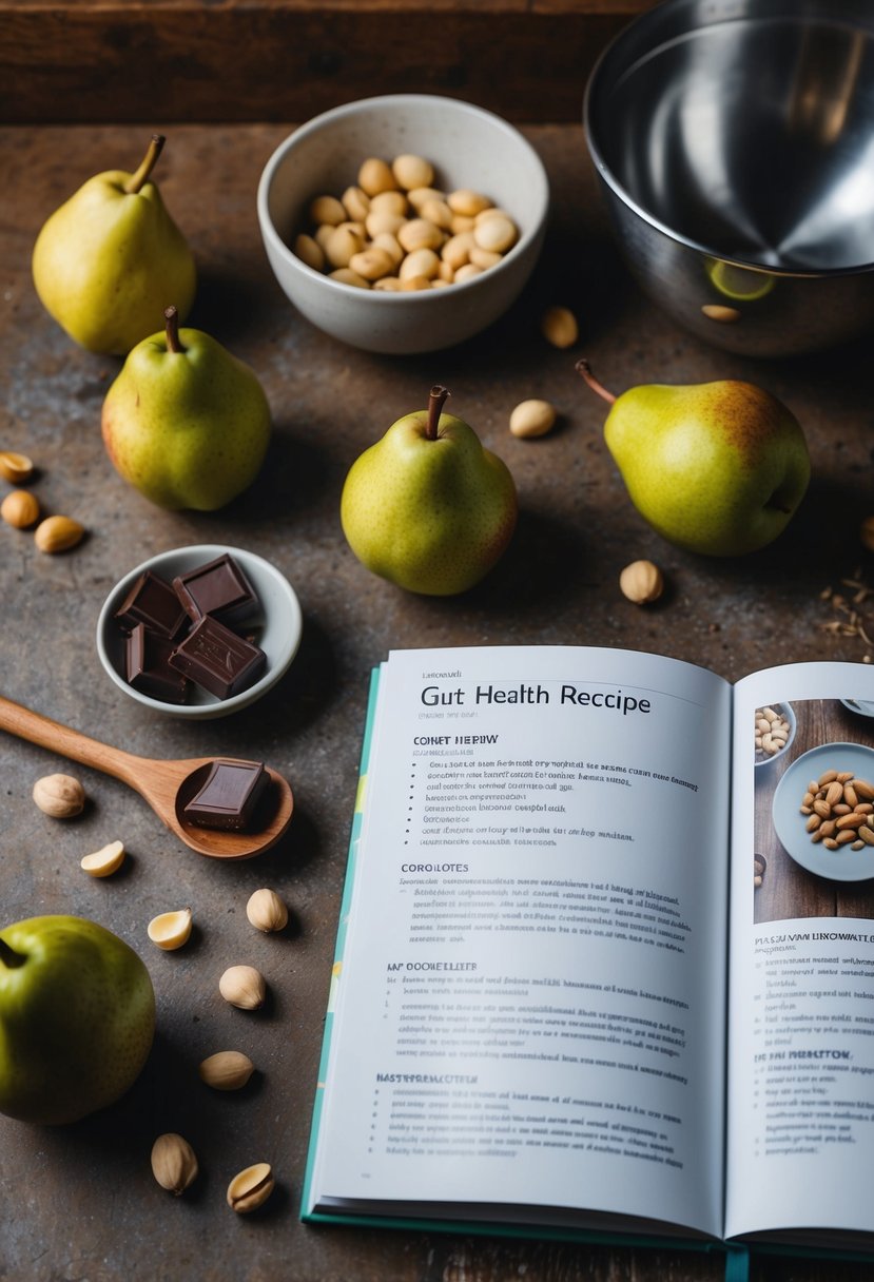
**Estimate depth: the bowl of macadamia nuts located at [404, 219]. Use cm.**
82.8 cm

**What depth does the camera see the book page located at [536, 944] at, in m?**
0.645 m

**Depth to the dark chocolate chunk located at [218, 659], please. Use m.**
0.713 m

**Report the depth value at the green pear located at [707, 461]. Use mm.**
709 mm

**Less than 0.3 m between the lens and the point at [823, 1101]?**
no

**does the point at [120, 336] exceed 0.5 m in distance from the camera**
yes

